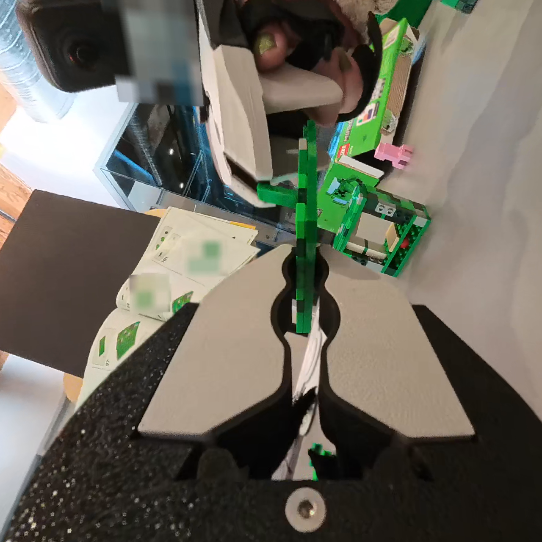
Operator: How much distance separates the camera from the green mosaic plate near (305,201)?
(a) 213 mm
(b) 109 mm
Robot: (b) 109 mm
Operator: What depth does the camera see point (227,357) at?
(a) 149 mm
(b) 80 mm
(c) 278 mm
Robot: (b) 80 mm
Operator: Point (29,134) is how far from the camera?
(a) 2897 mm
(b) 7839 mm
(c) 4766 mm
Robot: (a) 2897 mm
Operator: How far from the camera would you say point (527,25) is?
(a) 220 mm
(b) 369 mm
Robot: (a) 220 mm
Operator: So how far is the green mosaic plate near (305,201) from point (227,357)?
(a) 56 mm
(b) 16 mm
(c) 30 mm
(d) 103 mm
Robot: (a) 56 mm
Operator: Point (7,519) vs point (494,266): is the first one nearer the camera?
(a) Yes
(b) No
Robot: (b) No
